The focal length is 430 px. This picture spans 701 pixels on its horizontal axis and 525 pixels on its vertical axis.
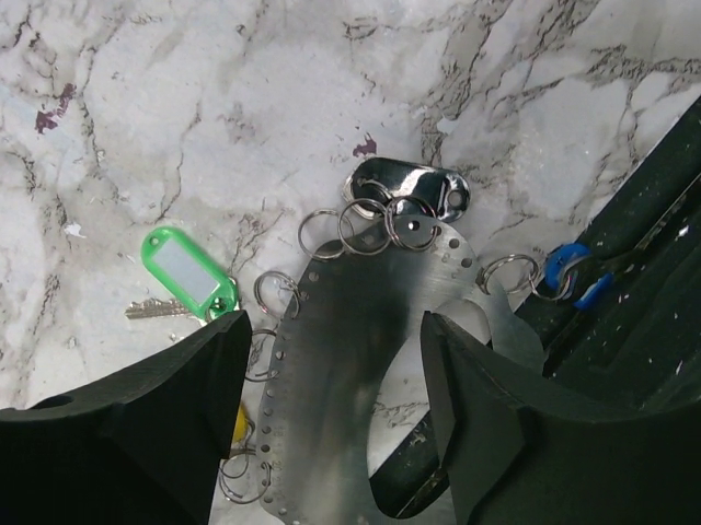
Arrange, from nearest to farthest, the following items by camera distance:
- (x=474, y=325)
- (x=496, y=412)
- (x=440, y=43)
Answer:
(x=496, y=412)
(x=440, y=43)
(x=474, y=325)

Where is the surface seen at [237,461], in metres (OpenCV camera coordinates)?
(-0.056, 0.093, 0.205)

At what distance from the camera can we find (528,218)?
18.0 centimetres

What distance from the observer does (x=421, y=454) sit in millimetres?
203

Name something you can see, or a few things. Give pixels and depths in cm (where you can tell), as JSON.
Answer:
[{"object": "large silvery perforated metal keyring", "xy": [357, 284]}, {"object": "green-tagged key", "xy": [182, 273], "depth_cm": 18.8}]

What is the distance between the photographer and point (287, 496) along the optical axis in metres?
0.21

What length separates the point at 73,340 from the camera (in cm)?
19.7

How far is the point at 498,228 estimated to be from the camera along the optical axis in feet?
0.59

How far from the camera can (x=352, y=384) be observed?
19.1cm

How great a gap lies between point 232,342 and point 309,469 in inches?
4.10

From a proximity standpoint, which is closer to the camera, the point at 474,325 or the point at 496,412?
the point at 496,412

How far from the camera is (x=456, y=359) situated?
105 mm

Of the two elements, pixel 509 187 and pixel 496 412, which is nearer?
pixel 496 412

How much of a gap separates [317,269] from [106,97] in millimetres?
113

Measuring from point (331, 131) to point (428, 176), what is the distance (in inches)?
1.73

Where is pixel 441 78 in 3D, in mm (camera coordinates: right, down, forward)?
(35, -76, 171)

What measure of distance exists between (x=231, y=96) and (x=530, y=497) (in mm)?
171

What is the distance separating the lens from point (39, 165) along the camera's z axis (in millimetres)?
183
